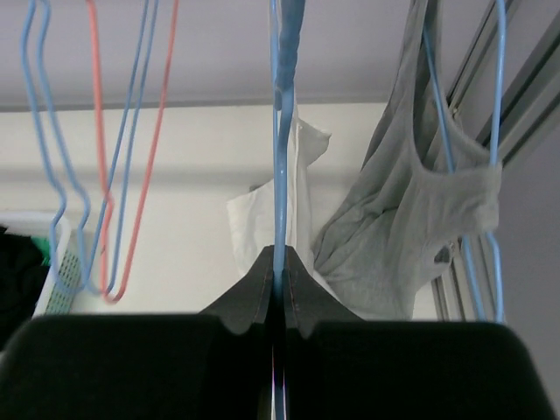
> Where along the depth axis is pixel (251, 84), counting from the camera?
71.4 cm.
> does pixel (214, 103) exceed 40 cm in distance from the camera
Yes.
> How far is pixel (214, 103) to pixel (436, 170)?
55.4 cm.
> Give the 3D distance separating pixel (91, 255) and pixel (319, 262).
39.2 cm.
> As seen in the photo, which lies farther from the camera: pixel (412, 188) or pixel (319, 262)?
Pixel (319, 262).
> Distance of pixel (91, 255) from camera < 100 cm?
Yes.
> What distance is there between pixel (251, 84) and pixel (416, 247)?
51.3 cm.
